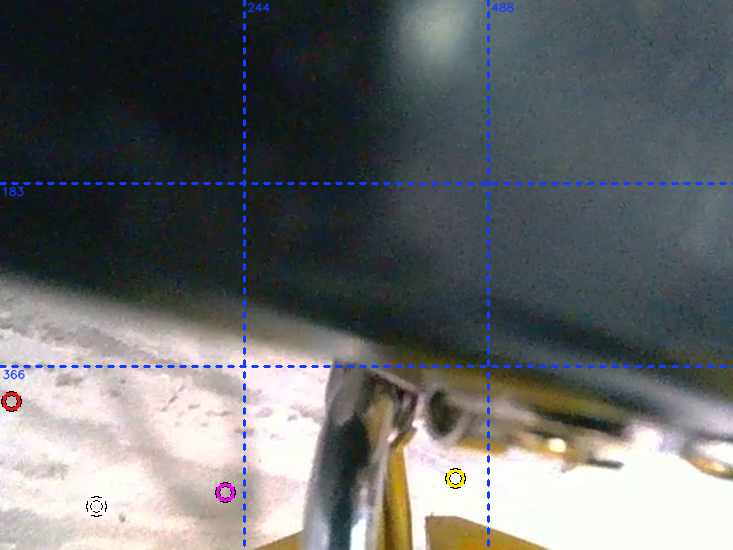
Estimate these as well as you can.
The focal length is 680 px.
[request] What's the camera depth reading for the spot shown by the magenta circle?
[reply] 10.4 centimeters or so.
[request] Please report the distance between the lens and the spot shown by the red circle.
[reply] Looks like 8.6 centimeters.
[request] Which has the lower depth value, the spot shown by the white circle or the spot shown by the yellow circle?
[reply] Going with the spot shown by the white circle.
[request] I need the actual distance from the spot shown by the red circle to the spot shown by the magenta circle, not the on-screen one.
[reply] Estimated: 3.5 centimeters.
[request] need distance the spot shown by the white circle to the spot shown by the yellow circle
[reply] I'd say 6.8 centimeters.
